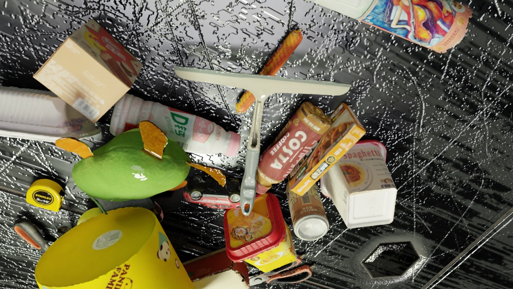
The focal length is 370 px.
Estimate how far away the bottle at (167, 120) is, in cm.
58.0
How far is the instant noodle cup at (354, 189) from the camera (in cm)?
62.0
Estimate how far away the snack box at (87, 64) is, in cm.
50.4
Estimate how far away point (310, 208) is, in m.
0.615
